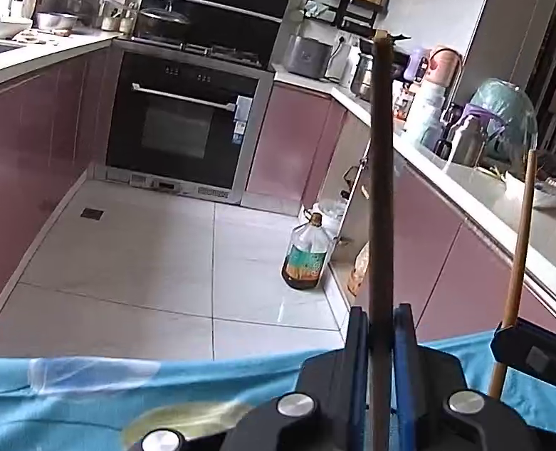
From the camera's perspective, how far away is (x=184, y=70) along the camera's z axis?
7.145 ft

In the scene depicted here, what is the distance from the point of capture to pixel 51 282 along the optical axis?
1.542 meters

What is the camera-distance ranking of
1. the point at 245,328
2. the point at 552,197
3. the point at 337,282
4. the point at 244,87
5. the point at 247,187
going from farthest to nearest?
the point at 247,187
the point at 244,87
the point at 337,282
the point at 245,328
the point at 552,197

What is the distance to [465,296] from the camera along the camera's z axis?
945 mm

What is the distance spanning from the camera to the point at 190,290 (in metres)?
1.758

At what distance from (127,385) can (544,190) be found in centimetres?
105.8

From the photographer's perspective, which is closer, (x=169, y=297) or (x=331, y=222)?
(x=169, y=297)

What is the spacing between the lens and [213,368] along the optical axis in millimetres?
425

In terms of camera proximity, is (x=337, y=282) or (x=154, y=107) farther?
(x=154, y=107)

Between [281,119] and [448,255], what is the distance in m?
1.517

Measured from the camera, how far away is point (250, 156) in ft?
8.000

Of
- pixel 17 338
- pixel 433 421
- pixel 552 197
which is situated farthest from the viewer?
pixel 17 338

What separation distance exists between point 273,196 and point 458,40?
1.357 metres

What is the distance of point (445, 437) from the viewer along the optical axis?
0.072 metres

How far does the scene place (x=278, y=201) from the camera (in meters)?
2.589

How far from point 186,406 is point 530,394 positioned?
1.410ft

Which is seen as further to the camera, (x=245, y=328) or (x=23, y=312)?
(x=245, y=328)

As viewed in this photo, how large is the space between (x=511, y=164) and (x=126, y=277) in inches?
62.73

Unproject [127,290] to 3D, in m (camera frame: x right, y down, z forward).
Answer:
(-0.598, 0.253, 1.643)

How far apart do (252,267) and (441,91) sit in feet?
3.765

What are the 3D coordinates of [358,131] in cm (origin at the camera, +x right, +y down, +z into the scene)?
(36.2, -43.3, 195.5)

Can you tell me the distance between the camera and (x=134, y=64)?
212.7 centimetres

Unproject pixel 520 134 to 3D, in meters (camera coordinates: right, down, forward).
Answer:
(0.939, -0.361, 1.501)
